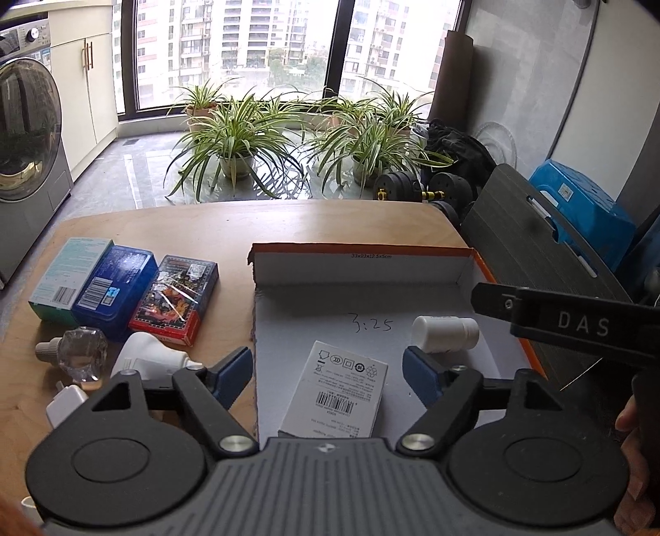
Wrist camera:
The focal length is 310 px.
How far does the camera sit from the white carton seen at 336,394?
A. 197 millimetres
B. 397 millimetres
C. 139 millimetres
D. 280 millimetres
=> A. 197 millimetres
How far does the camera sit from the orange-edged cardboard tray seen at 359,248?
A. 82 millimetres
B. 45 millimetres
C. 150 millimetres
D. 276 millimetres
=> D. 276 millimetres
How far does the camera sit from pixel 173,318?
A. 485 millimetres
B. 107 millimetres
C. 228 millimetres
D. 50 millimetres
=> C. 228 millimetres
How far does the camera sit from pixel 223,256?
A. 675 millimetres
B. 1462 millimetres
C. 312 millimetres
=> C. 312 millimetres
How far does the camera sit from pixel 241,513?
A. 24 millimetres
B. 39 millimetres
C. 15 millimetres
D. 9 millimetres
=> B. 39 millimetres
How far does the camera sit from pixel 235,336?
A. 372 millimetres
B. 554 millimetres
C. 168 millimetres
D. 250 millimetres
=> D. 250 millimetres
